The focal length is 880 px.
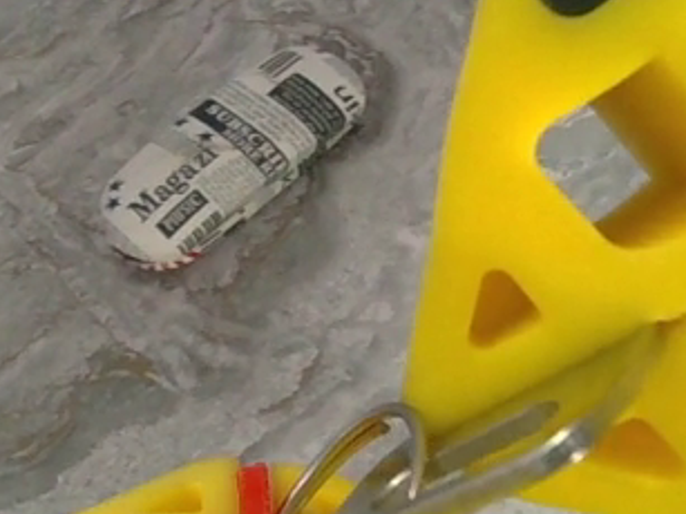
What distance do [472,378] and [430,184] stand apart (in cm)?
39.7

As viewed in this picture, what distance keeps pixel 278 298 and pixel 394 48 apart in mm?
192

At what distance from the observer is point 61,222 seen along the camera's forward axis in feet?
1.496

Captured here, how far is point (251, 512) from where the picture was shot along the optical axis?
0.079 meters

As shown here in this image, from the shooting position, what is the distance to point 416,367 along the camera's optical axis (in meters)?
0.068

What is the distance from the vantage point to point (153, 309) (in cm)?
41.9

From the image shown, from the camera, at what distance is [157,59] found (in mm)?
536

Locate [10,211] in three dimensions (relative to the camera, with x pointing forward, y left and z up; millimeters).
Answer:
(463, 182, 25)

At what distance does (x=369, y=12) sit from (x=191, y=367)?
27.0cm

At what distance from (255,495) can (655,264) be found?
0.143ft

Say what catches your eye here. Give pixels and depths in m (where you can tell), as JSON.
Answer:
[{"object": "flat silver metal blade", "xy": [539, 432], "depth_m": 0.060}, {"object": "silver wire keyring", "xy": [376, 423]}]

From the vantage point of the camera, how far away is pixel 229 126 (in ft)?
1.441

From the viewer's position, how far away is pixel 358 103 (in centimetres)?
46.6

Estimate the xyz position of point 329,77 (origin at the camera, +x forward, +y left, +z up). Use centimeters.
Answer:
(46.4, 0.8, 9.6)

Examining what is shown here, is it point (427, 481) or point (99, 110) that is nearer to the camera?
point (427, 481)

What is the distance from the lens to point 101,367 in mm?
401

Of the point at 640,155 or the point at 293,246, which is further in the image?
the point at 293,246

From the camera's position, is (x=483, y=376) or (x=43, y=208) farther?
(x=43, y=208)
